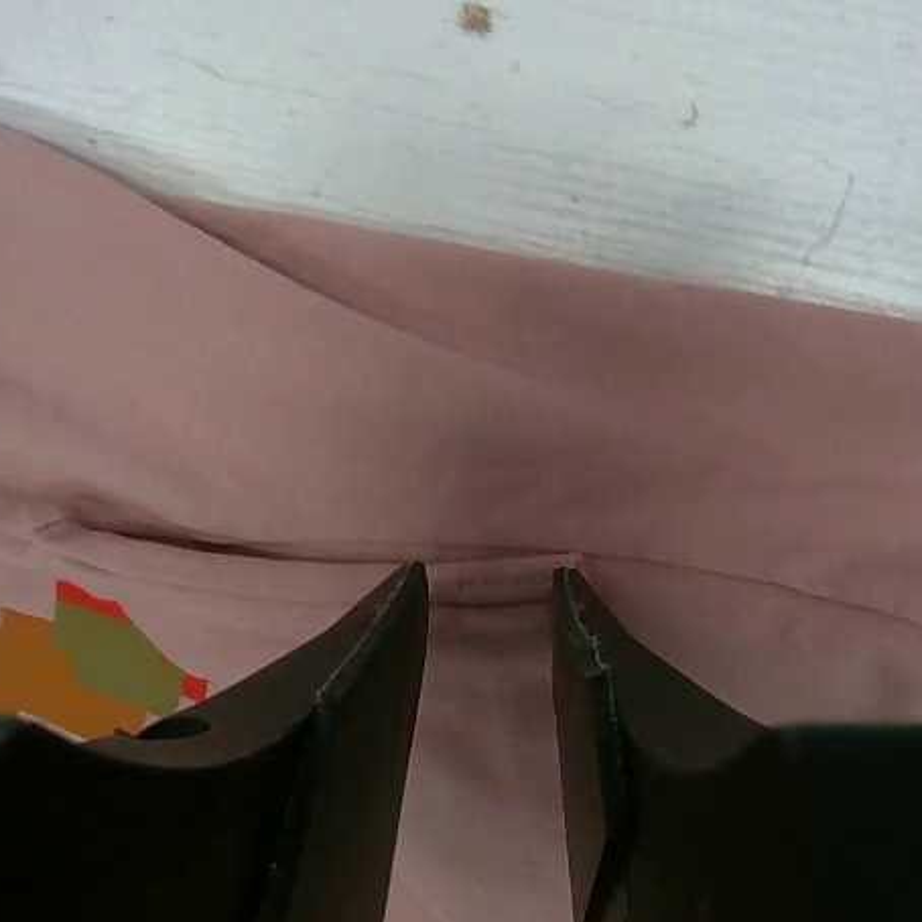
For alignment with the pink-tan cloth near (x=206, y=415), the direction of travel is left.
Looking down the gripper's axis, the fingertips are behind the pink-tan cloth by thirty-five millimetres.
